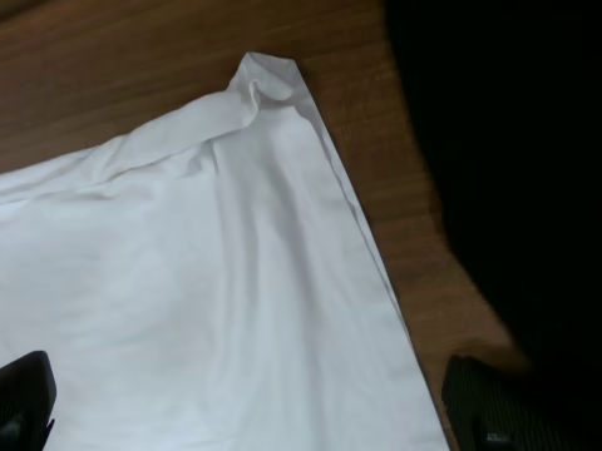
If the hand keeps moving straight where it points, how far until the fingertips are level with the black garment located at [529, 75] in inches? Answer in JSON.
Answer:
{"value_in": 7.8}
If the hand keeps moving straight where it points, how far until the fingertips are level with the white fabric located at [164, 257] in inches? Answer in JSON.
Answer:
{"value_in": 8.0}
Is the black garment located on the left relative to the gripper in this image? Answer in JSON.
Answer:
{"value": false}
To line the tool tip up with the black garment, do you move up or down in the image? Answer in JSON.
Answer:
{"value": "up"}
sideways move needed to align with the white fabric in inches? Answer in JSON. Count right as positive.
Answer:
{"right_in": -2.8}
